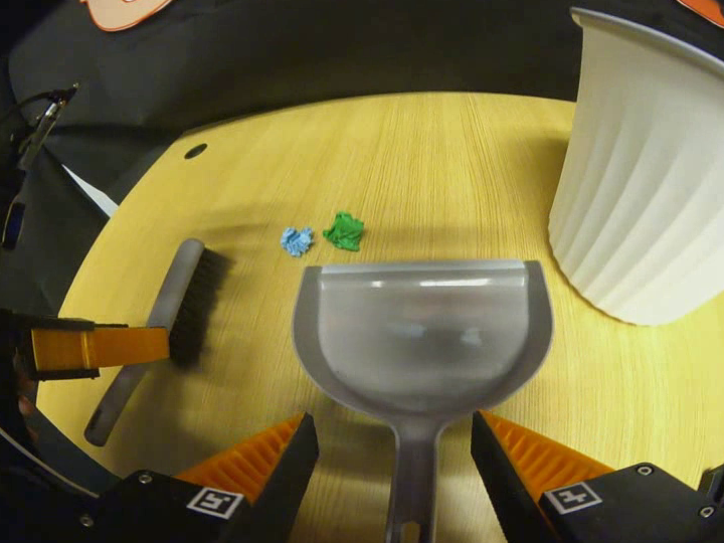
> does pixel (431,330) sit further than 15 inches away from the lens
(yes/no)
No.
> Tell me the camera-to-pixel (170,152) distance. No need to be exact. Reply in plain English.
Maybe 20 inches.
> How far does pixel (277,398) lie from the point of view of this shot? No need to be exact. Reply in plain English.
Looks like 9 inches.
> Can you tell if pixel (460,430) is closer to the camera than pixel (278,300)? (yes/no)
Yes.
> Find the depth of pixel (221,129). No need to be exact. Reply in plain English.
That's 20 inches.
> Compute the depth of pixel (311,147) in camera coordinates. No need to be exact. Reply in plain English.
17 inches from the camera.
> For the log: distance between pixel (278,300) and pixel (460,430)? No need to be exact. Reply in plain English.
About 8 inches.
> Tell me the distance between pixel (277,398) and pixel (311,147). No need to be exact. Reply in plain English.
About 15 inches apart.
